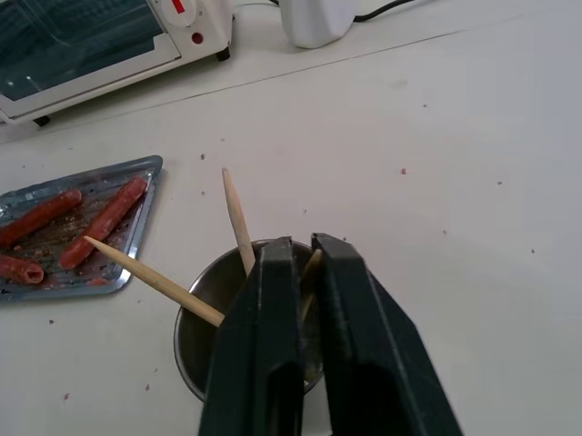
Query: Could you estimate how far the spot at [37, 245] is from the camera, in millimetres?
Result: Looks like 330 mm.
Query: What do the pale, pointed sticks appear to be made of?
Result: The sticks appear to be made of wood.
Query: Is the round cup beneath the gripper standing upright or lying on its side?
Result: The cup is standing upright.
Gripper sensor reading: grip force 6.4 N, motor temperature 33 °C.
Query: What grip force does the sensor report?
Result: 6.4 N
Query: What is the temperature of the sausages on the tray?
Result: The photo cannot show that.
